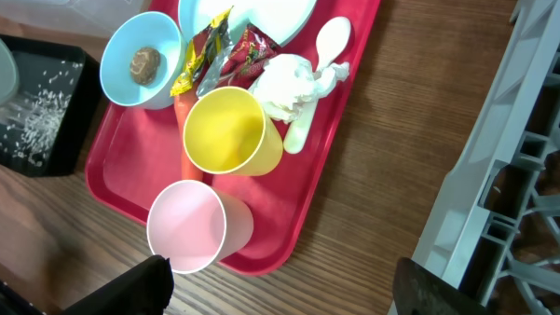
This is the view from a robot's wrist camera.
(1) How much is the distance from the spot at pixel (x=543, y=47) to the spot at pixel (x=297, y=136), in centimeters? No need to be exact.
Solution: 20 centimeters.
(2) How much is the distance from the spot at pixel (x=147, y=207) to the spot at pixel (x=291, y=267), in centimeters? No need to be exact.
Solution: 19 centimeters.
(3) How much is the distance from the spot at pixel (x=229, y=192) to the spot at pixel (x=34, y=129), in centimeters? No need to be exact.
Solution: 35 centimeters.
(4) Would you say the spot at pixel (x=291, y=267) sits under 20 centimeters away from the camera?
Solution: No.
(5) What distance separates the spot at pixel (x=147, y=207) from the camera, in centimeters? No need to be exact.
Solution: 36 centimeters.
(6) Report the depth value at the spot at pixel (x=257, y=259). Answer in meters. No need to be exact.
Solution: 0.30 meters.
